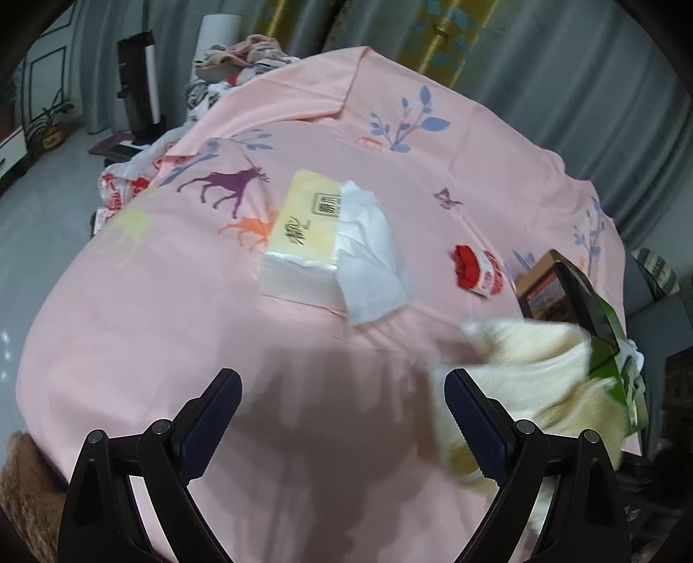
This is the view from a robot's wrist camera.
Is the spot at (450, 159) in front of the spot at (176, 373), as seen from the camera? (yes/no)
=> No.
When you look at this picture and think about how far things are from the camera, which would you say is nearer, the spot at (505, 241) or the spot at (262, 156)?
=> The spot at (262, 156).
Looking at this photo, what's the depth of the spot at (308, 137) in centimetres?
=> 40.1 centimetres.
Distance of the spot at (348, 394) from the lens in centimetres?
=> 17.7 centimetres.
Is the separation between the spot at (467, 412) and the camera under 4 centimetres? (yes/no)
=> No.
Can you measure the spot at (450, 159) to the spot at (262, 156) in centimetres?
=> 40.1 centimetres.
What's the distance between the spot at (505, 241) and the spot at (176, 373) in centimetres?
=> 52.4 centimetres.
